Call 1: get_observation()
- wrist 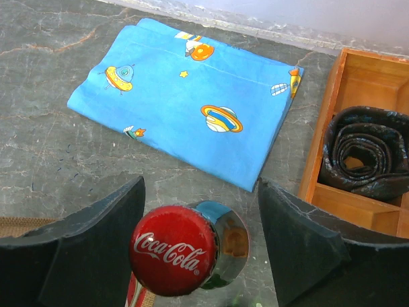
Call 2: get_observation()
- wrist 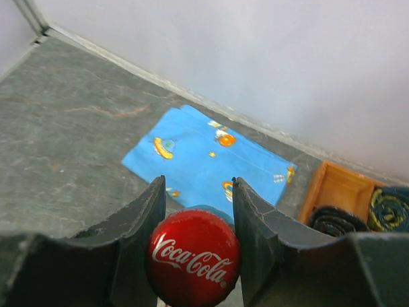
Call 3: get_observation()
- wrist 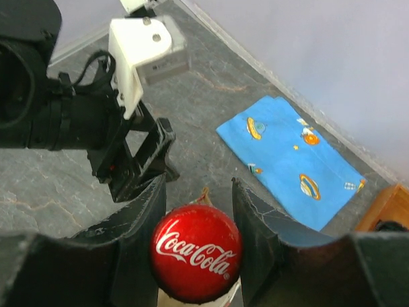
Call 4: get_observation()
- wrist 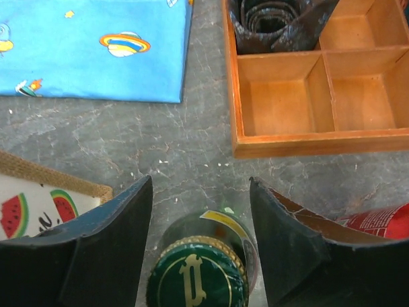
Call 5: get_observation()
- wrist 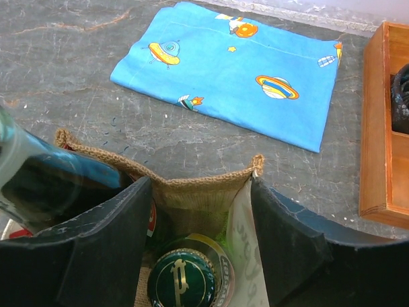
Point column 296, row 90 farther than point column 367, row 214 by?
7.2 cm
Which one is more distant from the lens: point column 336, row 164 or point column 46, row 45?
Point column 46, row 45
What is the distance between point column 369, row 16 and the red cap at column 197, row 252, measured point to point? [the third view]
48.2 cm
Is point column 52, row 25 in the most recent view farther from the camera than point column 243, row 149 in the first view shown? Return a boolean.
True
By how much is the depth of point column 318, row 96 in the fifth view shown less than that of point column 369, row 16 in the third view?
6.4 cm
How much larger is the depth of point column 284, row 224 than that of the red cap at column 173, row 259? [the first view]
2.5 cm
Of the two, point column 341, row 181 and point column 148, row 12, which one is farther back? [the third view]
Point column 341, row 181
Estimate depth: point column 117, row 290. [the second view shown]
6.0 cm
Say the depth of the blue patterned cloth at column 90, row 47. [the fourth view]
30.6 cm
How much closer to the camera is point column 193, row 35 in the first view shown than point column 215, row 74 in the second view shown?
9.2 cm
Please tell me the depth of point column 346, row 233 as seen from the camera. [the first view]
7.5 cm
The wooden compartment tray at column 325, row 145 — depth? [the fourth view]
23.6 cm
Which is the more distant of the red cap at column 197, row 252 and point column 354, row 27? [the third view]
Point column 354, row 27
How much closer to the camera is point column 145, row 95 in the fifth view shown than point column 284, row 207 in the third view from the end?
15.3 cm
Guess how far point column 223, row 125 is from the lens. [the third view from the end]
56.4 cm
